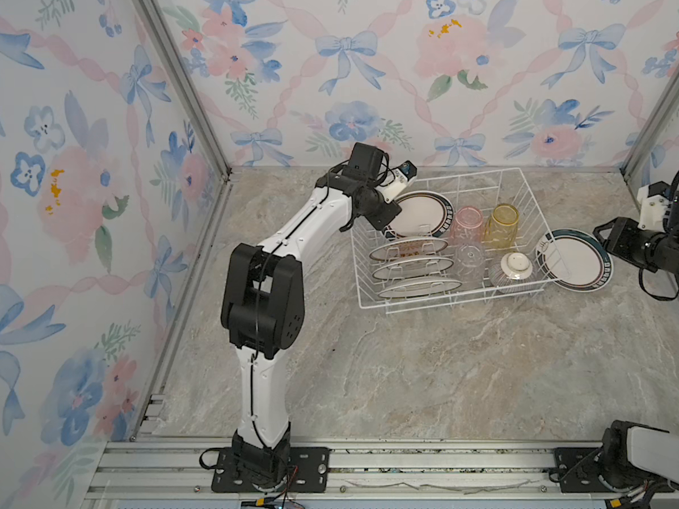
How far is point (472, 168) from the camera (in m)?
1.26
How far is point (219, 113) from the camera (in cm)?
112.1
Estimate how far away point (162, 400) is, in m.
0.84
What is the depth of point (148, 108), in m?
0.92
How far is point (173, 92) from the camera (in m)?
1.02
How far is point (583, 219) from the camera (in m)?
1.12
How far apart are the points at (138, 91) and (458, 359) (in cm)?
86.7
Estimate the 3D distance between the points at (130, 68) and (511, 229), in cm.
87.7
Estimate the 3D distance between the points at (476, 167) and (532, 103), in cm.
25.0
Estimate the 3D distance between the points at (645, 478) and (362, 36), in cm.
99.9
